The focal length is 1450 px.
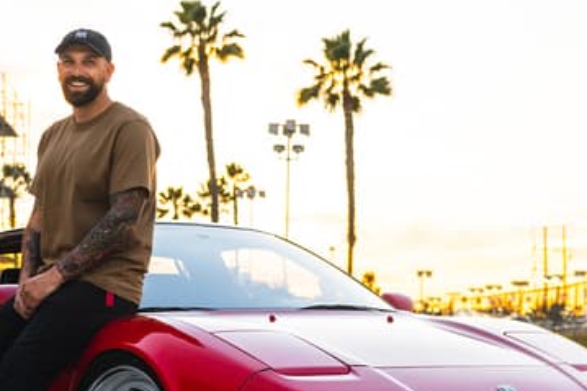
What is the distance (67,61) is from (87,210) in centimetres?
56

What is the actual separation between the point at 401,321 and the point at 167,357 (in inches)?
46.5

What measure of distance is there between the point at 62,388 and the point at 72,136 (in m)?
0.95

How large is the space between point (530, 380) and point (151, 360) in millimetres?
1329

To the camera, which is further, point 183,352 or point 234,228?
point 234,228

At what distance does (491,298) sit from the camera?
2588 inches

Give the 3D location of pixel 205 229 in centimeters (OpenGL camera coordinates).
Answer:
(-38, -15, -629)

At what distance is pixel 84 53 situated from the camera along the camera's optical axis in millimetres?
5389

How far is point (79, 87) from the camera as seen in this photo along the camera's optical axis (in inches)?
211

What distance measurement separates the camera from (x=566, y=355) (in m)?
5.61

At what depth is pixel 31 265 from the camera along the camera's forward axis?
18.2 ft

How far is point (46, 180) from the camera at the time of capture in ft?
18.0

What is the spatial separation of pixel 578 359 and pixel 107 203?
1879mm

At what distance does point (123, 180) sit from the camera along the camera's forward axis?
522cm

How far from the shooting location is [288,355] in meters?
4.87

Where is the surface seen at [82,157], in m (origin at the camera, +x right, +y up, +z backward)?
(-0.78, 0.14, -5.34)

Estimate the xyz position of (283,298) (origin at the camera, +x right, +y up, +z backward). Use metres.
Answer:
(-0.04, -0.42, -5.86)

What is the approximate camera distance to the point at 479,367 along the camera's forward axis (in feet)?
16.9

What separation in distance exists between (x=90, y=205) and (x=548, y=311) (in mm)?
39502
